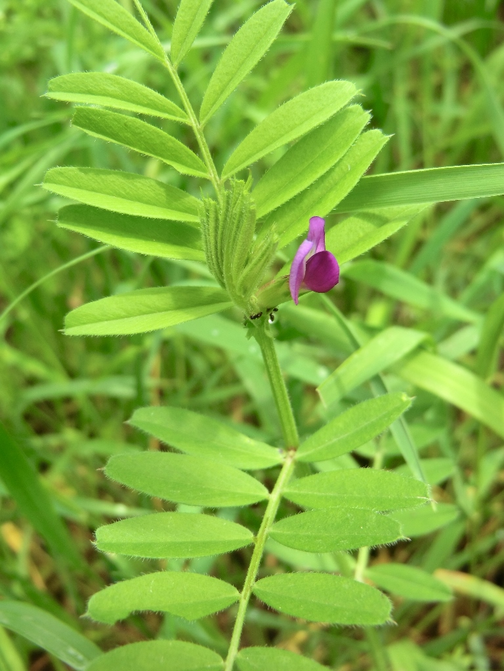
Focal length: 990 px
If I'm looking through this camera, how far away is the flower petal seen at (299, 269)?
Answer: 13.2 centimeters
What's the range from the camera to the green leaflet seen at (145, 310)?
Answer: 14.9 centimeters
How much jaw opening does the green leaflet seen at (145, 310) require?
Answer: 0.6 centimeters
